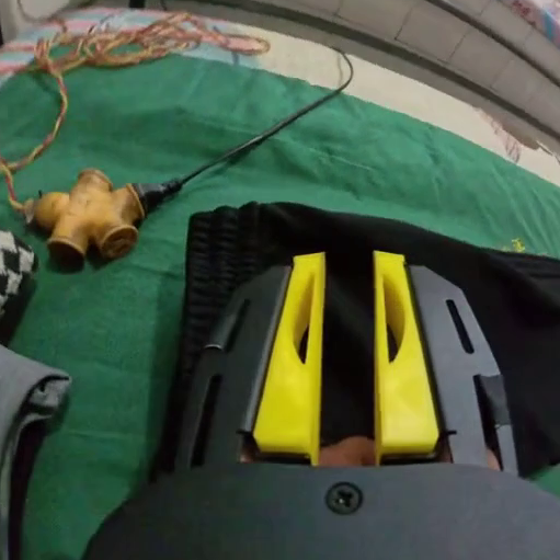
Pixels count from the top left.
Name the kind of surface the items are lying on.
A green cloth, seemingly on a bed
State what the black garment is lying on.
The green cloth
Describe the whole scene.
A gripper with yellow and black jaws is held over a folded black garment on a green cloth. To the left are a yellowish-brown multi-way electrical adapter with a black plug in it, a twisted cord, and parts of grey and checkered fabric. A tiled surface is visible in the background.
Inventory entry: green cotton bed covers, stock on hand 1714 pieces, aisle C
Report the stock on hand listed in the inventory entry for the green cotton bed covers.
The stock on hand is 1714 pieces.
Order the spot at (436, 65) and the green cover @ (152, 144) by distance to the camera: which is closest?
The green cover @ (152, 144)
